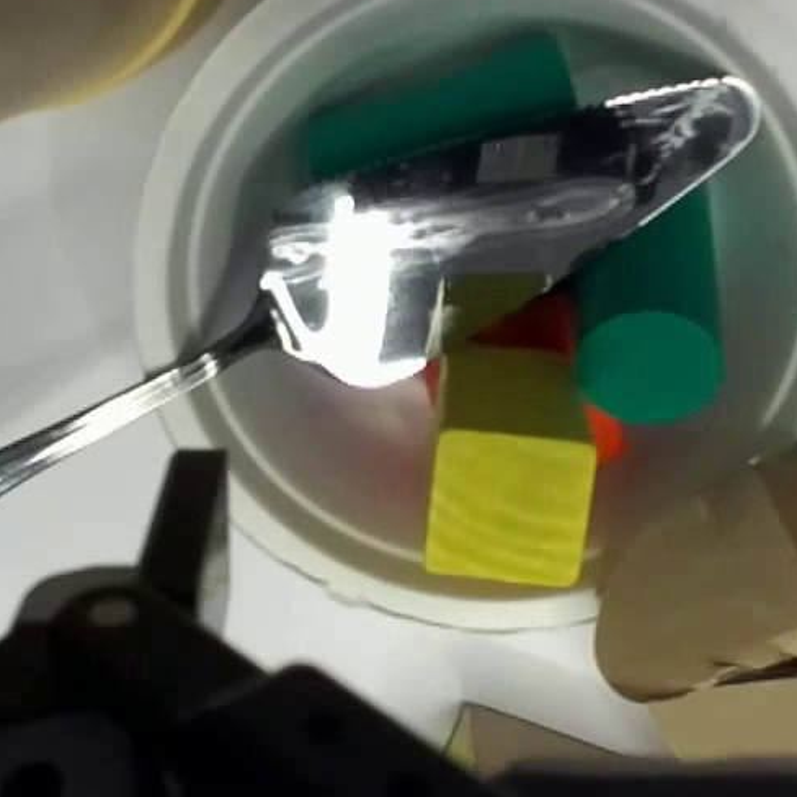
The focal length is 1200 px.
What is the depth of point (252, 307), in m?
0.264
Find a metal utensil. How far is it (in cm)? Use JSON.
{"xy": [420, 244], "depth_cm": 25.4}
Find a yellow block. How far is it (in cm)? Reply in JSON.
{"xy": [515, 461], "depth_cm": 21.7}
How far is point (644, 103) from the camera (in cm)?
24.3
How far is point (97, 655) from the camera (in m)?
0.109
